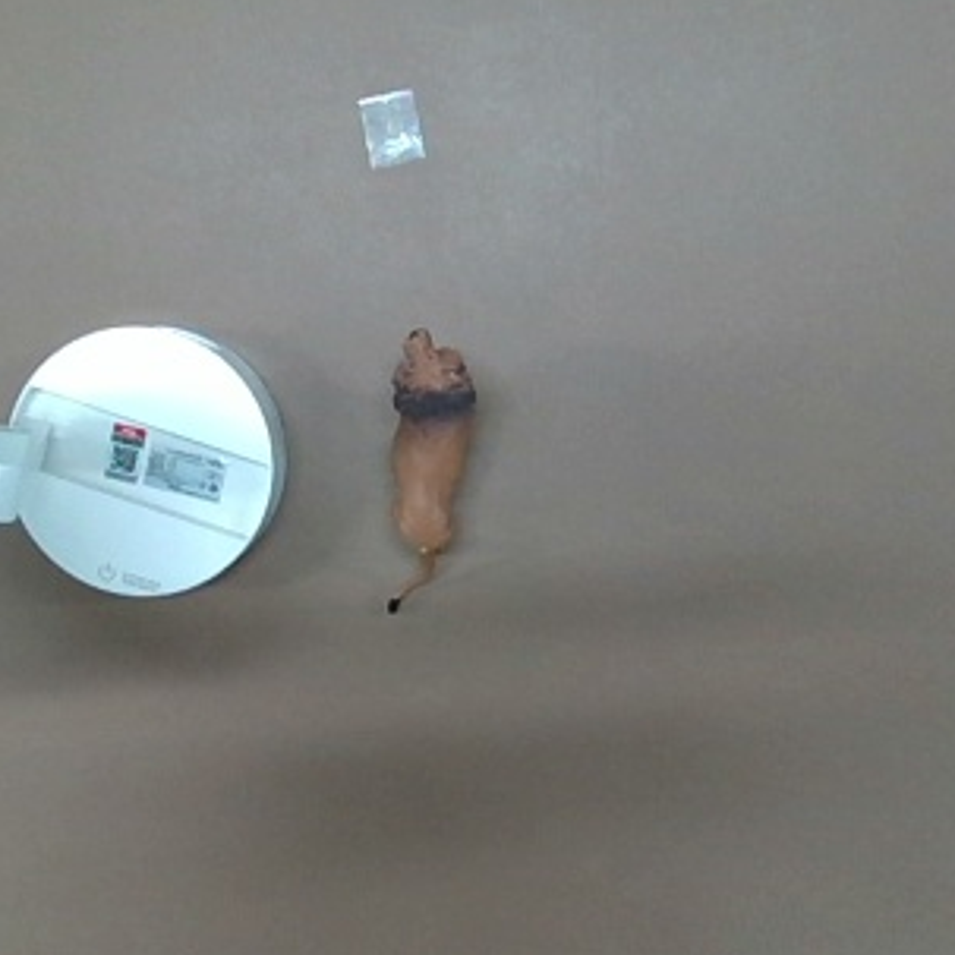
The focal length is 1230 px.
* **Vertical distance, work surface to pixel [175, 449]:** 31 millimetres
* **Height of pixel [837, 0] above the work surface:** 0 millimetres
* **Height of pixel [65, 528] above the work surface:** 33 millimetres
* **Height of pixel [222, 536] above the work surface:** 31 millimetres
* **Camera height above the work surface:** 547 millimetres
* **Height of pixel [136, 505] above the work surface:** 32 millimetres
